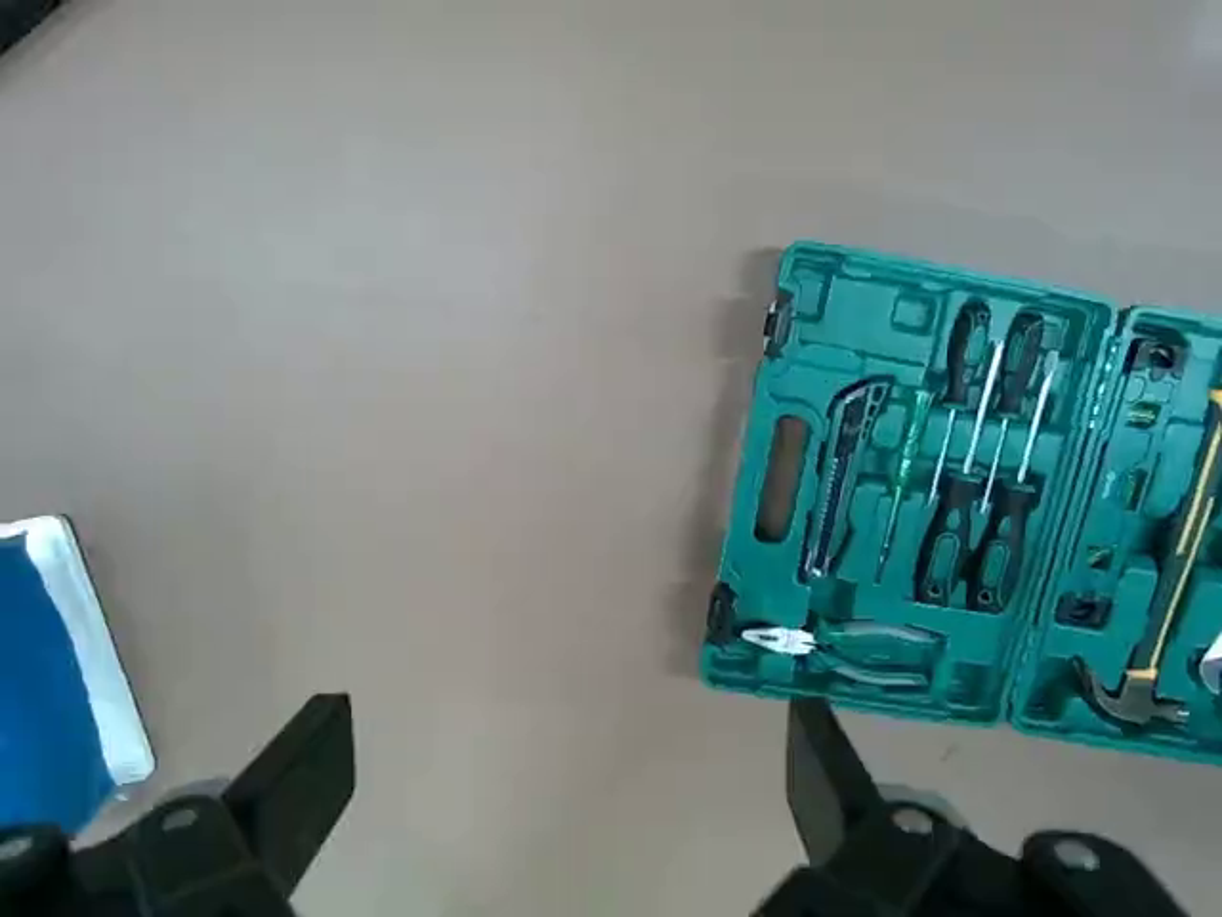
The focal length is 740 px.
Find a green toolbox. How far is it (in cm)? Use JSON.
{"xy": [974, 533], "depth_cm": 57.9}
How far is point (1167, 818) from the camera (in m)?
0.657
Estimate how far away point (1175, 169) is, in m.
0.560
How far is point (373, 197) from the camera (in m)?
0.563
